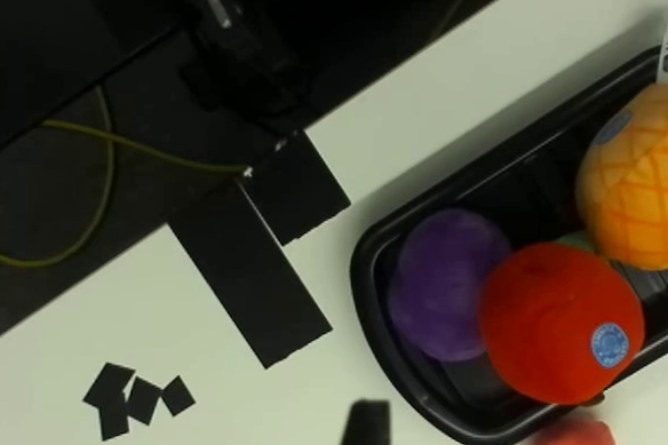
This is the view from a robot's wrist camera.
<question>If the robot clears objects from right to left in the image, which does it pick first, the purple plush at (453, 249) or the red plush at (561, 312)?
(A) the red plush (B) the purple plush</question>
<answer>A</answer>
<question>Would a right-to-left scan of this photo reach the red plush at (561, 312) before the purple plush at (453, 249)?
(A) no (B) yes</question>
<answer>B</answer>
